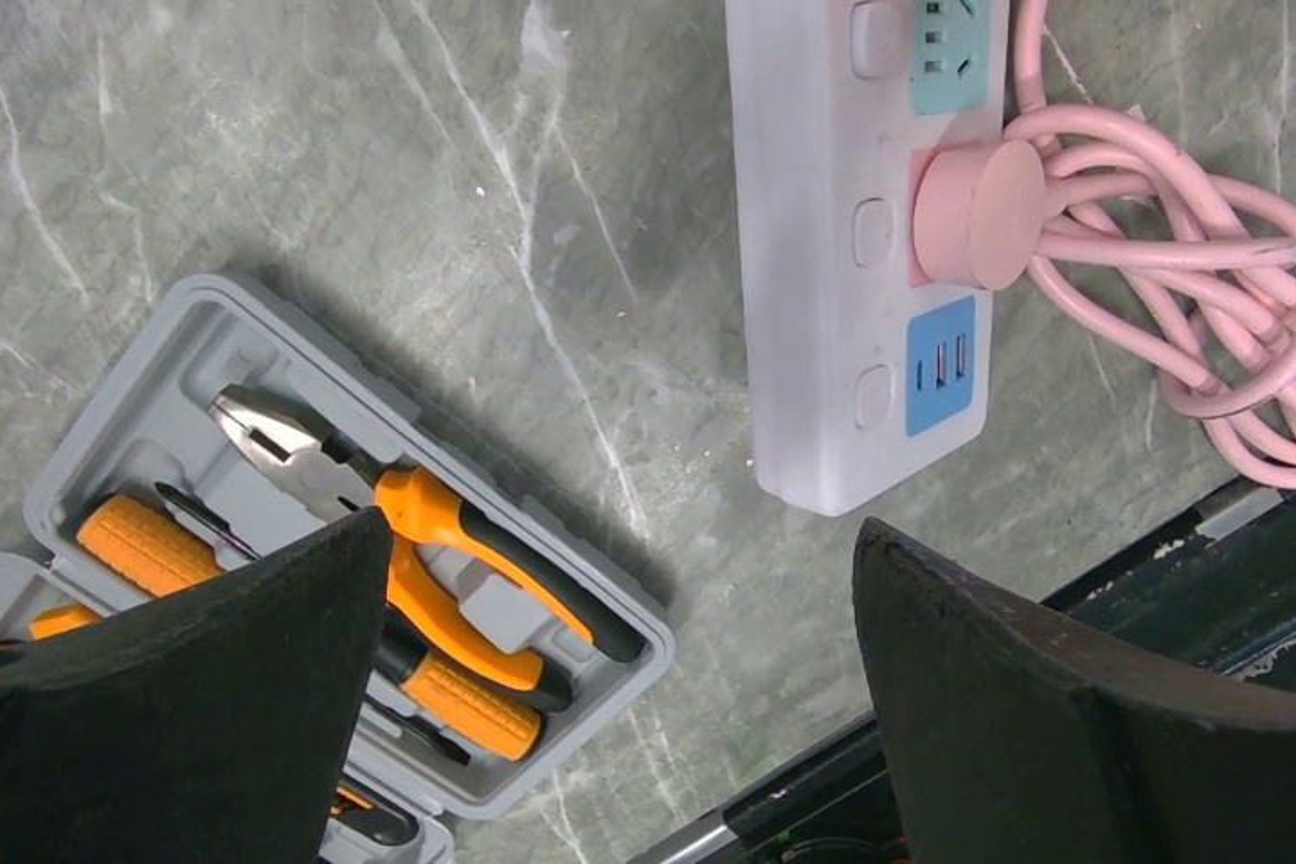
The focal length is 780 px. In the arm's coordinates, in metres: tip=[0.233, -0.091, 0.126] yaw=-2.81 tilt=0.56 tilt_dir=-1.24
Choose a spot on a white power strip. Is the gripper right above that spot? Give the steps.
White power strip: at (864, 80)
Where the gripper would land: (637, 375)
Gap right in the picture ≈ 0.052 m
Gap up in the picture ≈ 0.085 m
Picture right, in the arm's axes = (cos(yaw), sin(yaw)) = (cos(-2.81), sin(-2.81)) = (-0.946, -0.326)
Picture up, in the arm's axes = (-sin(yaw), cos(yaw)) = (0.326, -0.946)
Move = gap right * picture right + gap up * picture up = 0.052 * (-0.946, -0.326) + 0.085 * (0.326, -0.946) = (-0.021, -0.097) m
New position = tip + move = (0.233, -0.091) + (-0.021, -0.097) = (0.212, -0.188) m
Distance to move = sqrt((-0.021)^2 + (-0.097)^2) = 0.099 m
Lined up (within 0.02 m)? 0.099 >= 0.02, so no
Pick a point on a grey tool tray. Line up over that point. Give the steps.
Grey tool tray: at (224, 337)
Where the gripper would land: (637, 375)
Gap right in the picture ≈ -0.135 m
Gap up in the picture ≈ 0.013 m
Picture right, in the arm's axes = (cos(yaw), sin(yaw)) = (cos(-2.81), sin(-2.81)) = (-0.946, -0.326)
Picture up, in the arm's axes = (-sin(yaw), cos(yaw)) = (0.326, -0.946)
Move = gap right * picture right + gap up * picture up = -0.135 * (-0.946, -0.326) + 0.013 * (0.326, -0.946) = (0.132, 0.032) m
New position = tip + move = (0.233, -0.091) + (0.132, 0.032) = (0.365, -0.059) m
Distance to move = sqrt(0.132^2 + 0.032^2) = 0.136 m
Lined up to begin with (within 0.02 m)? 0.136 >= 0.02, so no
